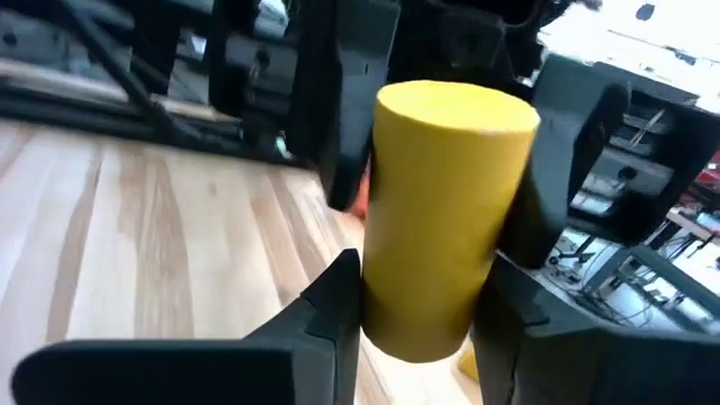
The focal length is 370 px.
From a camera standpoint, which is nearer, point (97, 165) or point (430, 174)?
point (430, 174)

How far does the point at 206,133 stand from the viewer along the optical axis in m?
0.59

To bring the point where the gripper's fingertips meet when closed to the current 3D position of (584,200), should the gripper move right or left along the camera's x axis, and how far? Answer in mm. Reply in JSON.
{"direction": "right", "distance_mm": 84}

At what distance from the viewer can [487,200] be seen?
0.07m

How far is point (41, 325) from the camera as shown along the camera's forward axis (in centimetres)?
27.5

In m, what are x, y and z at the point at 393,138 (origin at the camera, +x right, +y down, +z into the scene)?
(0.005, -0.013, 0.072)

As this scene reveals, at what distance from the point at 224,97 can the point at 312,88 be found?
0.123ft

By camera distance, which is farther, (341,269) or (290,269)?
(290,269)

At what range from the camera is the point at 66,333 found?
0.28m

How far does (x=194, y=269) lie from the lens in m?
0.39

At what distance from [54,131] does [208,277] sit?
12.07 inches

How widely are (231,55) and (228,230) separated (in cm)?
35.5

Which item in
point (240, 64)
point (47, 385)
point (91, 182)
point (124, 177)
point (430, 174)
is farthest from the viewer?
point (124, 177)

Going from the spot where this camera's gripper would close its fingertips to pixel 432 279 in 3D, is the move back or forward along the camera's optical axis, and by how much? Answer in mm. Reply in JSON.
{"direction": "back", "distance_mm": 29}

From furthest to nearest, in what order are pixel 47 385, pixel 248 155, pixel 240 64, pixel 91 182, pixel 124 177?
pixel 248 155 > pixel 124 177 > pixel 91 182 > pixel 240 64 > pixel 47 385

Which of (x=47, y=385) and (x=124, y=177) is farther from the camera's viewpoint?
(x=124, y=177)

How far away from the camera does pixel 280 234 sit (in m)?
0.50

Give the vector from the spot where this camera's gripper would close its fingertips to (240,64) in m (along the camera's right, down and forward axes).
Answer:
(-0.060, -0.075, 0.035)

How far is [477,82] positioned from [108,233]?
392mm

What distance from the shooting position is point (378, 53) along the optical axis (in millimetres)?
121

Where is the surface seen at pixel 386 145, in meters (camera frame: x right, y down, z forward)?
(0.004, -0.012, 0.074)

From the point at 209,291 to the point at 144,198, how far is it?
0.532 feet

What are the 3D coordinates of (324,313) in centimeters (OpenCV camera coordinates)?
(-0.8, 2.0, 6.9)

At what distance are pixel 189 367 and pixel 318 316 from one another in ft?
0.11

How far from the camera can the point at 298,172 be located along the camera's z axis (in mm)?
680

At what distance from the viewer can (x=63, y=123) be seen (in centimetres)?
47.3

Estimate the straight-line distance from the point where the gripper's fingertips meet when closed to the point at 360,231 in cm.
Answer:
49.7
